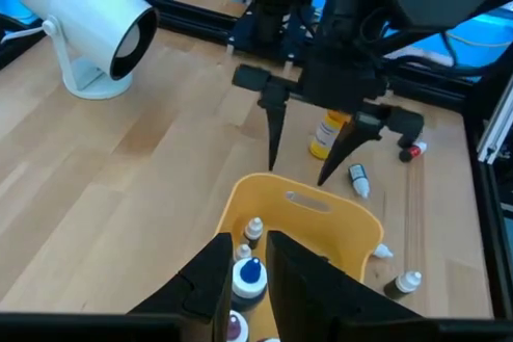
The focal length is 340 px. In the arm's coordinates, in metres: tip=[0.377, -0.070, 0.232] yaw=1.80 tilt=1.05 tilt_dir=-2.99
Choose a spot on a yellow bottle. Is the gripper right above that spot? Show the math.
Yellow bottle: at (327, 130)
Spot straight below the gripper: below the picture
Error right in the picture: about 0.163 m
Error up in the picture: about 0.277 m
Picture right, in the arm's axes = (cos(yaw), sin(yaw)) = (cos(1.80), sin(1.80)) = (-0.227, 0.974)
Picture up, in the arm's axes = (-sin(yaw), cos(yaw)) = (-0.974, -0.227)
Move = error right * picture right + error up * picture up = 0.163 * (-0.227, 0.974) + 0.277 * (-0.974, -0.227) = (-0.307, 0.096) m
Goal = tip + move = (0.377, -0.070) + (-0.307, 0.096) = (0.070, 0.026) m
Length of the move = sqrt((-0.307)^2 + 0.096^2) = 0.322 m
Lined up (within 0.02 m)? 0.322 >= 0.02, so no
